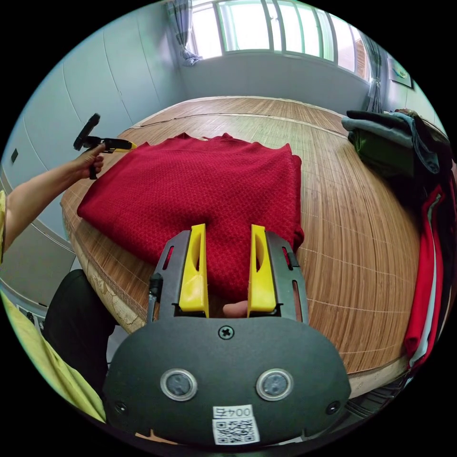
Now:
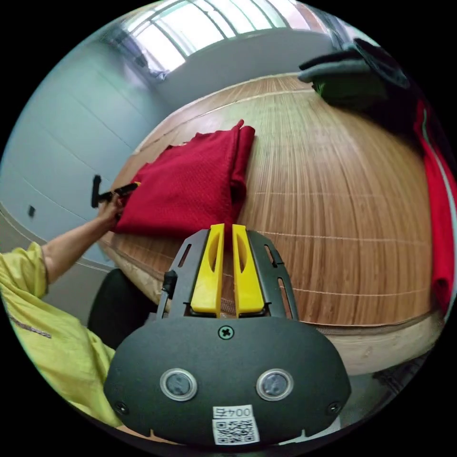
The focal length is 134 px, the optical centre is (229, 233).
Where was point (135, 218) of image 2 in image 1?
[120, 221]
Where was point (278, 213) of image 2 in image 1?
[325, 278]
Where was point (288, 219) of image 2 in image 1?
[333, 287]
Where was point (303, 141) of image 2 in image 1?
[345, 198]
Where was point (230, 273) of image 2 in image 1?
hidden
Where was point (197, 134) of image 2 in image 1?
[225, 134]
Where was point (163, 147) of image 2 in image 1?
[173, 133]
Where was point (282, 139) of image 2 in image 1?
[326, 186]
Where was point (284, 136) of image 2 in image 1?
[328, 184]
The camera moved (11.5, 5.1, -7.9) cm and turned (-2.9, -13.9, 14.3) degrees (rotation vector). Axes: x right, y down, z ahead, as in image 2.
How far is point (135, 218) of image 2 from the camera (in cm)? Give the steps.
In image 1: (120, 221)
Lens distortion: too large to triangulate
Depth ≈ 31.7 cm
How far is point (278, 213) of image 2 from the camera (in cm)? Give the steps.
In image 1: (325, 278)
Lens distortion: too large to triangulate
Depth ≈ 20.6 cm
